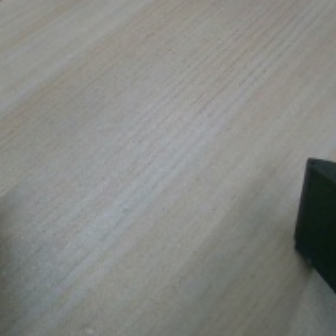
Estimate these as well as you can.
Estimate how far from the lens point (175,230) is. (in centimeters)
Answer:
11.2 cm.
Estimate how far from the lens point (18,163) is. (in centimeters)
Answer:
11.4 cm.
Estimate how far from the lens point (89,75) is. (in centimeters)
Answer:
13.4 cm.
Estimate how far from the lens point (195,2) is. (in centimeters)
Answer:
15.9 cm.
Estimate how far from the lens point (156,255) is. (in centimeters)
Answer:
10.8 cm.
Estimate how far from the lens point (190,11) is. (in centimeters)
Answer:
15.6 cm.
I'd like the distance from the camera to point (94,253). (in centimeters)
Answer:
10.5 cm.
